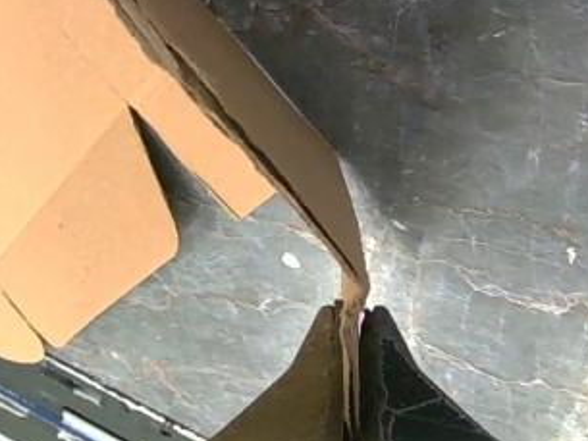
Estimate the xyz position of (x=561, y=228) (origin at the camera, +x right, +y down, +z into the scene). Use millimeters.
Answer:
(83, 2, 226)

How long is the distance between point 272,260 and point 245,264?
1.5 centimetres

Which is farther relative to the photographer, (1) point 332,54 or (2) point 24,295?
(2) point 24,295

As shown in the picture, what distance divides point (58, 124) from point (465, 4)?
176 mm

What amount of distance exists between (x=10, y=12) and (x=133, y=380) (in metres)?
0.20

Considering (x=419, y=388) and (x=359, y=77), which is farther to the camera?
(x=359, y=77)

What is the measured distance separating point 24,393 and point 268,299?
0.24 m

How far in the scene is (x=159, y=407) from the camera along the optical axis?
0.41 m

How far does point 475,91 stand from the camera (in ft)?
0.71

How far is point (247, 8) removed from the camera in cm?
24.5

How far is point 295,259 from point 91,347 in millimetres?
170

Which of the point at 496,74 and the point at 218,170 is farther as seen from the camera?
the point at 218,170

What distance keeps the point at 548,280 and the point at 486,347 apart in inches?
1.65

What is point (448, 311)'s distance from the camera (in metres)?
0.27

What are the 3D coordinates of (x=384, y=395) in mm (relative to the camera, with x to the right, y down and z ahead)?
(12, 23, 97)

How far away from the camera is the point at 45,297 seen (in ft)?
1.27

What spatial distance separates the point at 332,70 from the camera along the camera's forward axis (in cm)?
24.0

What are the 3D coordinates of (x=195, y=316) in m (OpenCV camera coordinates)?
(-0.044, 0.044, 0.350)

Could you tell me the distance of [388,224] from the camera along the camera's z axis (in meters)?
0.26

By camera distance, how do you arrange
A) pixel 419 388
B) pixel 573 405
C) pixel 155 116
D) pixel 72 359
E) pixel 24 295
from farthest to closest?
pixel 72 359
pixel 24 295
pixel 155 116
pixel 573 405
pixel 419 388

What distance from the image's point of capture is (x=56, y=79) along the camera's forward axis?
0.973 ft

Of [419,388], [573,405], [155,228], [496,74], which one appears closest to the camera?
[419,388]

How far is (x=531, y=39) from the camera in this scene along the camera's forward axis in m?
0.20
